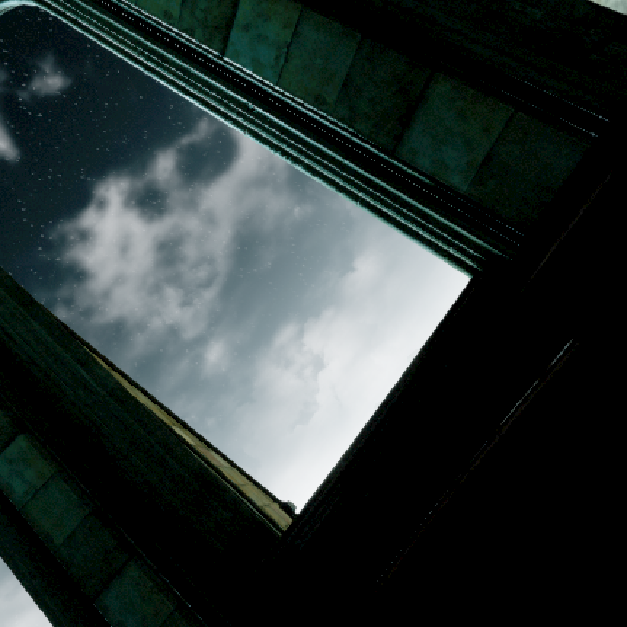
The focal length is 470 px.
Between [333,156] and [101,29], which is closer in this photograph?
[333,156]

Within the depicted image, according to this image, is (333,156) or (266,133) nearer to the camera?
(333,156)

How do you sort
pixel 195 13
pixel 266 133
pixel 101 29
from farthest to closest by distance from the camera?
pixel 101 29 → pixel 266 133 → pixel 195 13

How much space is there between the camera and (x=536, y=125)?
1.97 metres

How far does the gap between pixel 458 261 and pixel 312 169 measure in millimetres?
1124

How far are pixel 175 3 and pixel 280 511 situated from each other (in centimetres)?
653

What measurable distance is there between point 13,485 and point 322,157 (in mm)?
2969

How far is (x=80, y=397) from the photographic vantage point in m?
3.53

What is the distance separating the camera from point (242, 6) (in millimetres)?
2509

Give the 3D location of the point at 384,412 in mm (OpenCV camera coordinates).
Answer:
(443, 611, 2899)

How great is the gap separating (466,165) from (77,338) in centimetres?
642

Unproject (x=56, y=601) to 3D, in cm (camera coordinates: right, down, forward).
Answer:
(-171, 192, 306)

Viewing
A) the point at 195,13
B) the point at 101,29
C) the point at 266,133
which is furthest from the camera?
the point at 101,29

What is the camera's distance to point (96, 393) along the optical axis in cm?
357

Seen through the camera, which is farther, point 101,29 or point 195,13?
point 101,29

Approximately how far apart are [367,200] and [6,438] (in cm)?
294

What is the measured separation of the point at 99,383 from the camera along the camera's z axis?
362 centimetres

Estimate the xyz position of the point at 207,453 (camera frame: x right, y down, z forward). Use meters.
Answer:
(-1.55, 2.04, 6.79)

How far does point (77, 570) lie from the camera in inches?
112

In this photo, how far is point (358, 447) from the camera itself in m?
2.94

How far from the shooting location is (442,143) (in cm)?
218

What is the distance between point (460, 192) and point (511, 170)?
245 millimetres

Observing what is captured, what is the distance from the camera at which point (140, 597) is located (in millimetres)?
2765
